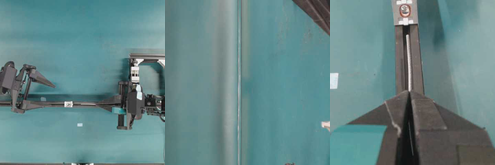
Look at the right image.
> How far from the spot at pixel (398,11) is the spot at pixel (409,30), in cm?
1.8 centimetres
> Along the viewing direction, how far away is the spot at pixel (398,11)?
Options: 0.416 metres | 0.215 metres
0.215 metres
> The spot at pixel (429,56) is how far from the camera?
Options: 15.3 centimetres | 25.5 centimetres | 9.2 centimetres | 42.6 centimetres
25.5 centimetres
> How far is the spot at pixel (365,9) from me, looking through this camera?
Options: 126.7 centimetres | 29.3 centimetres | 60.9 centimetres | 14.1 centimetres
29.3 centimetres
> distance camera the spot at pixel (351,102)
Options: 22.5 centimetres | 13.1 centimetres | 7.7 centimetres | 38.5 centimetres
22.5 centimetres
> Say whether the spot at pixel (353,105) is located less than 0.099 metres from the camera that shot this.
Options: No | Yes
No
